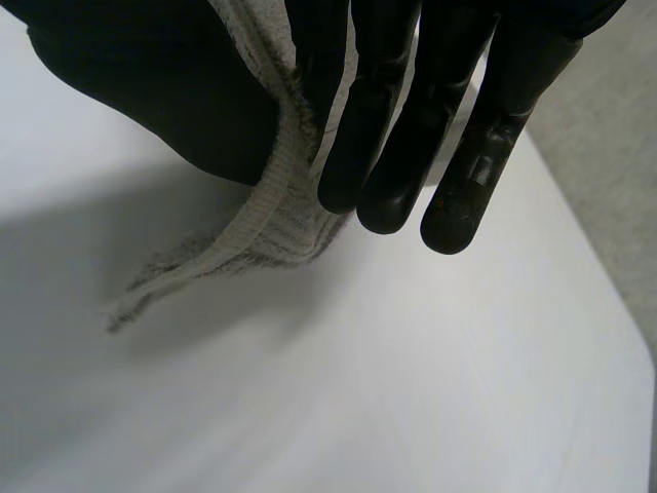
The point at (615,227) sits 572 mm from the camera.
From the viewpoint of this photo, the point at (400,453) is 208 mm away.
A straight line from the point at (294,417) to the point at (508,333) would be 222 mm long.
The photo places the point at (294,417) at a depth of 177 mm.
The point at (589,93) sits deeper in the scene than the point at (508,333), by 218 mm.
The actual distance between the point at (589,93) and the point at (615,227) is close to 191 mm.
